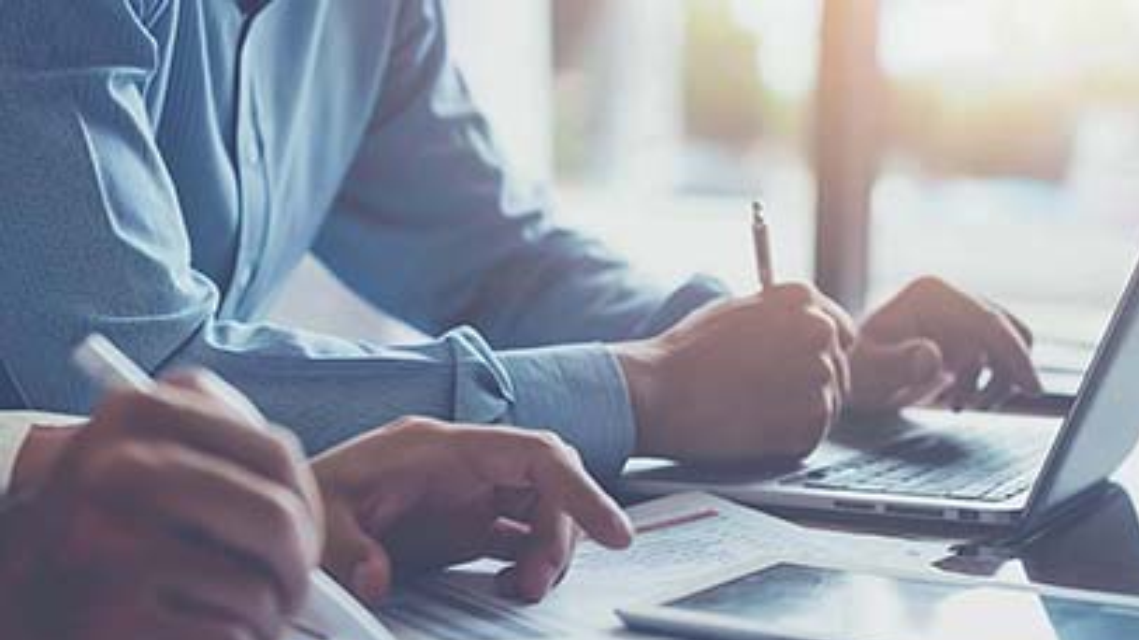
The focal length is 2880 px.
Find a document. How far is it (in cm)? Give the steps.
Pixel: (627, 579)
Edge pixels: (396, 630), (941, 545)
Apparent size = sqrt((941 - 396)^2 + (630 - 545)^2) = 552 px
Actual size: about 21.6 cm
Depth = focal length * actual size / apparent size = 2880 * 21.6 / 552 = 112.7 cm
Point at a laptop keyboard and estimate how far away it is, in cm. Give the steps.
Pixel: (941, 467)
Edge pixels: (784, 481), (1045, 453)
Apparent size = sqrt((1045 - 784)^2 + (481 - 453)^2) = 262 px
Actual size: about 12.5 cm
Depth = focal length * actual size / apparent size = 2880 * 12.5 / 262 = 137.4 cm
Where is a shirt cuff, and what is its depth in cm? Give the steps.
Pixel: (576, 402)
Edge pixels: (506, 352), (632, 450)
Apparent size = sqrt((632 - 506)^2 + (450 - 352)^2) = 160 px
Actual size: about 7.3 cm
Depth = focal length * actual size / apparent size = 2880 * 7.3 / 160 = 131.4 cm
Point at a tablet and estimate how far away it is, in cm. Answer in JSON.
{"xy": [955, 624], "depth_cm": 107.7}
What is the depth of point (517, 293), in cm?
170.3
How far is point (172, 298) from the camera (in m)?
1.268
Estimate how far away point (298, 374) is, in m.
1.291
